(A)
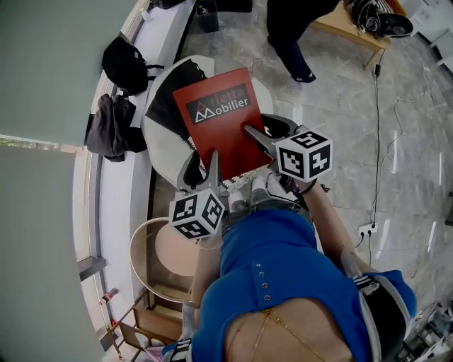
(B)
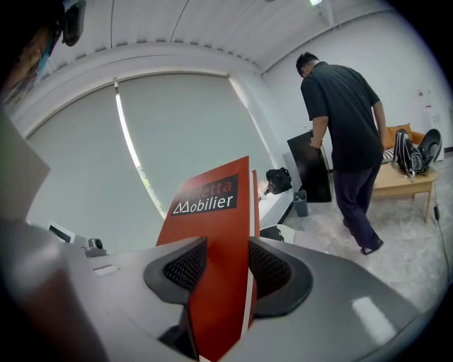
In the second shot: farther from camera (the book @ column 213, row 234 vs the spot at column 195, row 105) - The spot at column 195, row 105
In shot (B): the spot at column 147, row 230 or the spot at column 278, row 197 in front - The spot at column 147, row 230
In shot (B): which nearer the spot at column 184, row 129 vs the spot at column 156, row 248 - The spot at column 156, row 248
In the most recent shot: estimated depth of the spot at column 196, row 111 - 110.6 centimetres
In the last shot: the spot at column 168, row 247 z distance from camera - 6.7 centimetres
